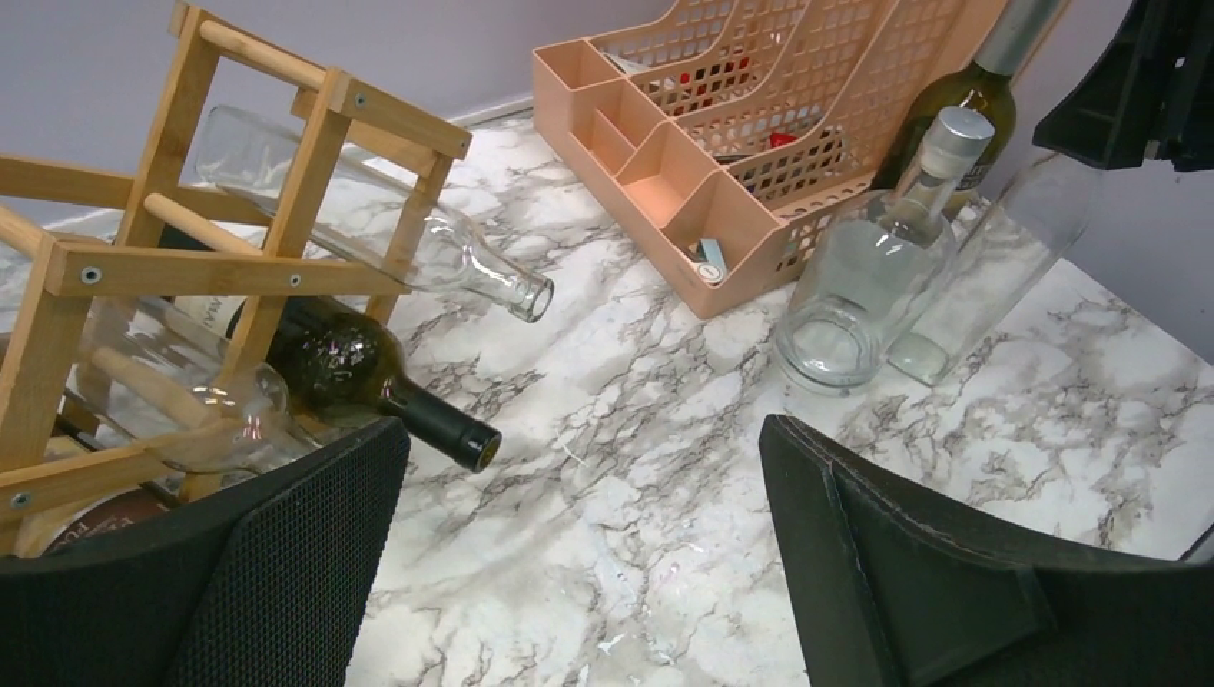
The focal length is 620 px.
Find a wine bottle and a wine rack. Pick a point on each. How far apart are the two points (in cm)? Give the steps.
Wine bottle: pixel (975, 89), depth: about 41.9 cm
Wine rack: pixel (86, 268), depth: about 24.2 cm
Gap in the image plane: about 47.8 cm
Depth gap = 41.9 - 24.2 = 17.7 cm
Total distance = sqrt(gap in the image plane^2 + depth gap^2) = sqrt(47.8^2 + 17.7^2) = 51.0 cm
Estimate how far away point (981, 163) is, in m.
0.443
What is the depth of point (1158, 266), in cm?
62.9
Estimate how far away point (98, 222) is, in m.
0.557
